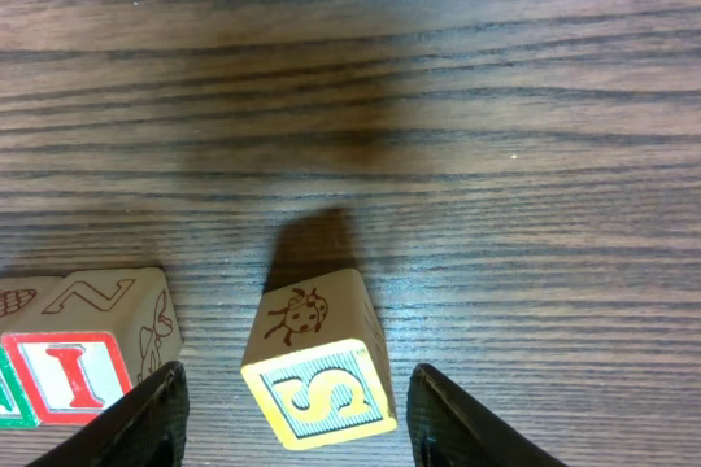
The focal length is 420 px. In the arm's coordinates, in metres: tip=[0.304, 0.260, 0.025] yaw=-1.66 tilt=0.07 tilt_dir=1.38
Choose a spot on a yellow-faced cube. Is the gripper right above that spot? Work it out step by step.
Yellow-faced cube: pixel (316, 361)
Spot straight below the gripper: (295, 383)
Gap right in the picture ≈ 0.004 m
Gap up in the picture ≈ 0.006 m
Picture right, in the arm's axes = (cos(yaw), sin(yaw)) = (cos(-1.66), sin(-1.66)) = (-0.089, -0.996)
Picture up, in the arm's axes = (-sin(yaw), cos(yaw)) = (0.996, -0.089)
Move = gap right × picture right + gap up × picture up = 0.004 × (-0.089, -0.996) + 0.006 × (0.996, -0.089) = (0.006, -0.005) m
New position = tip + move = (0.304, 0.260) + (0.006, -0.005) = (0.310, 0.255) m
Distance to move = √(0.006² + (-0.005)²) = 0.008 m
Lined up (within 0.02 m)? 0.008 < 0.02, so yes
